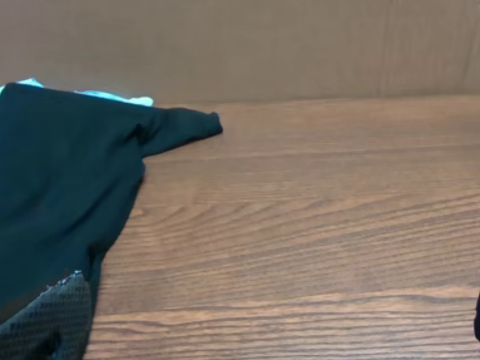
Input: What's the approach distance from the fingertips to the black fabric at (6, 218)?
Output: approx. 216 millimetres
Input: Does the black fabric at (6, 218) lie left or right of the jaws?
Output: left
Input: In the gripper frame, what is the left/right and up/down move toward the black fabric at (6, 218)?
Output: left 241 millimetres, down 135 millimetres
